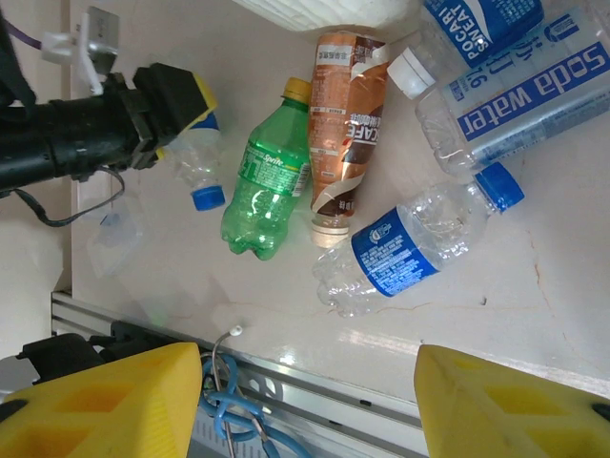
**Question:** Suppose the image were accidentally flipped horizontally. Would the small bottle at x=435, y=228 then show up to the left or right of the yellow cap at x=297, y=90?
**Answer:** left

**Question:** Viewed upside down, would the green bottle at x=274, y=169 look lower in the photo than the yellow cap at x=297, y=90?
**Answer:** no

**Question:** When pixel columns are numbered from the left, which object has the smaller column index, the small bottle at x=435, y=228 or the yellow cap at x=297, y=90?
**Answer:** the yellow cap

